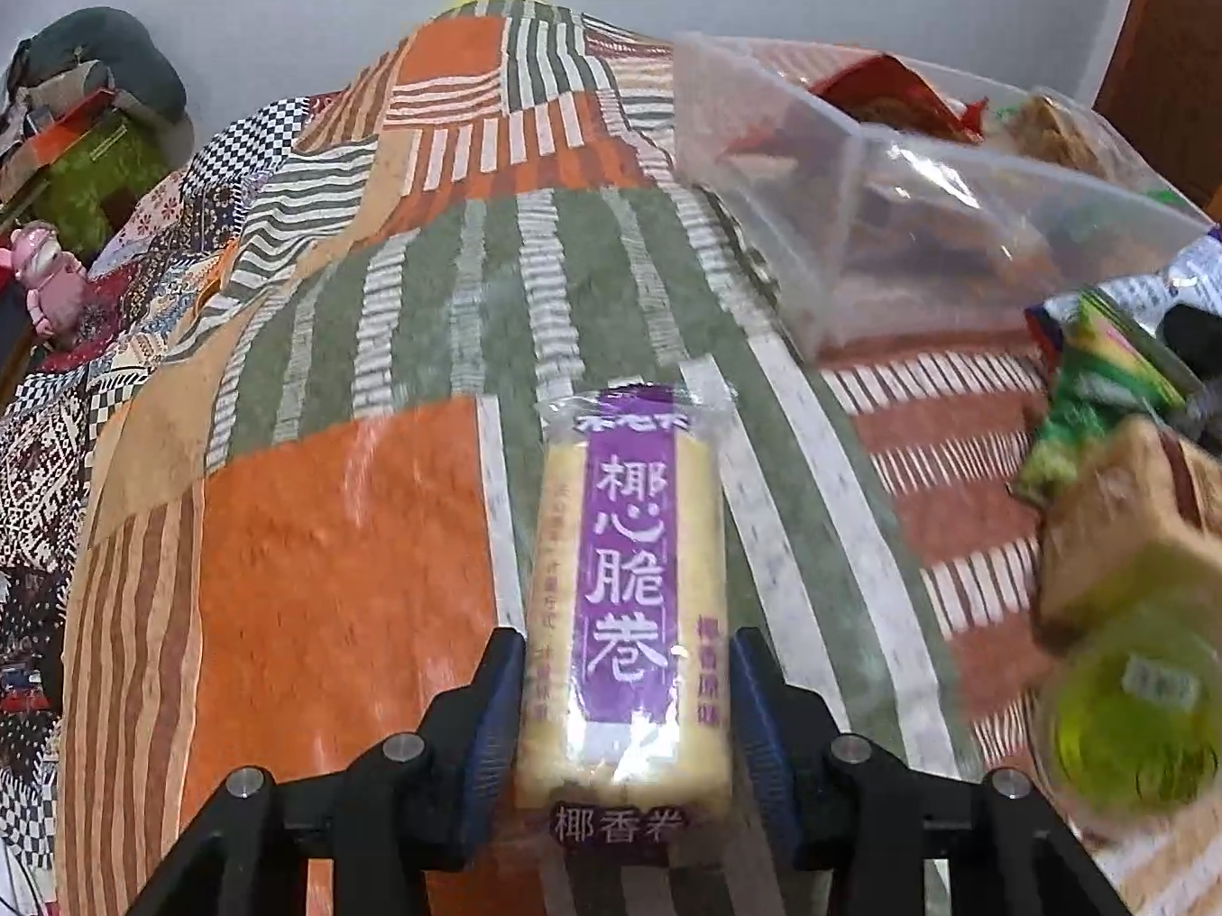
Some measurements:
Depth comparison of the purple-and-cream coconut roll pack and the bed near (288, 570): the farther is the bed.
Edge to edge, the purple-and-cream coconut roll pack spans 4.2 cm.
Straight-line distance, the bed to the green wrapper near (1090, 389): 23.7 cm.
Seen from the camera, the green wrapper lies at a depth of 11.0 cm.
